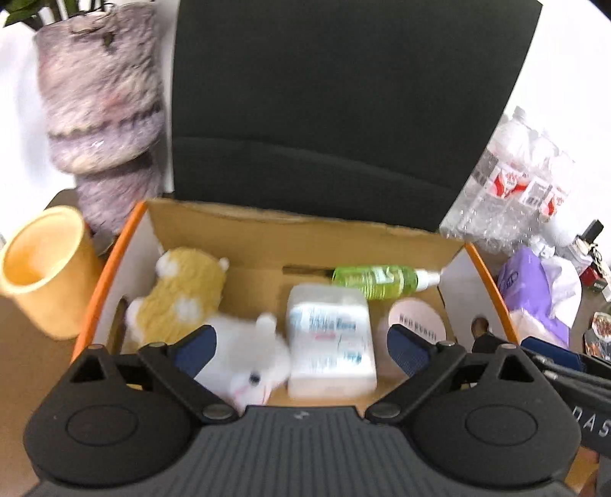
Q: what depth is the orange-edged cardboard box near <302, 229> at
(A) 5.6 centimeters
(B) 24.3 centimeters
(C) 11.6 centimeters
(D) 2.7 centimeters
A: (B) 24.3 centimeters
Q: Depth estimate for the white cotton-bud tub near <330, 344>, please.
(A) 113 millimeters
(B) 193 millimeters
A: (B) 193 millimeters
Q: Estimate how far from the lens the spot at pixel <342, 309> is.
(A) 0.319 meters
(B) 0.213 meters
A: (B) 0.213 meters
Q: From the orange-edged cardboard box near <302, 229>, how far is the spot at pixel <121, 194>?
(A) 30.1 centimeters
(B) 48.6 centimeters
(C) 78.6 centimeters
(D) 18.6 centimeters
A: (D) 18.6 centimeters
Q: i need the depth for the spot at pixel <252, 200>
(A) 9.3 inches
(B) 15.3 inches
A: (A) 9.3 inches
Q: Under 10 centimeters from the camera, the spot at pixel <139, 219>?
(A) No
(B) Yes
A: (A) No
